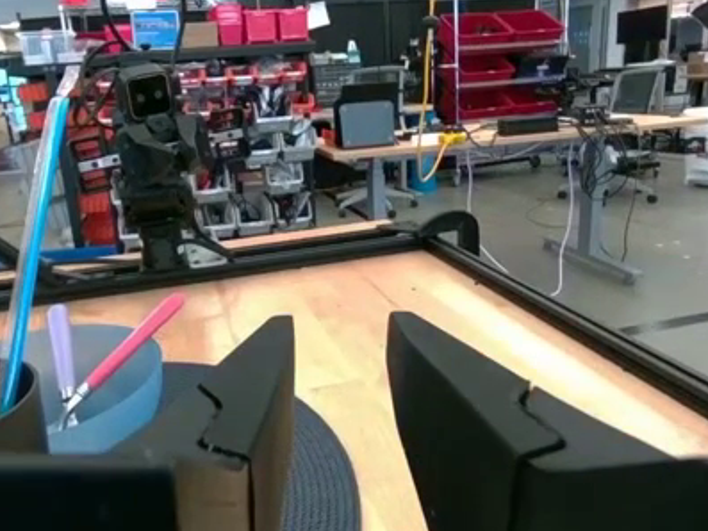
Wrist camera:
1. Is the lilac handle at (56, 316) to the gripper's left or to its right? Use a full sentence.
Horizontally, the lilac handle at (56, 316) is offset from the gripper to the left.
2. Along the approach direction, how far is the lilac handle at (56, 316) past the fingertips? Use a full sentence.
The remaining forward travel before the fingers are even with the lilac handle at (56, 316) is 32.3 centimeters.
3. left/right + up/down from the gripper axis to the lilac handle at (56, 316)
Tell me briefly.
Move 19.6 centimeters left and 17.1 centimeters down.
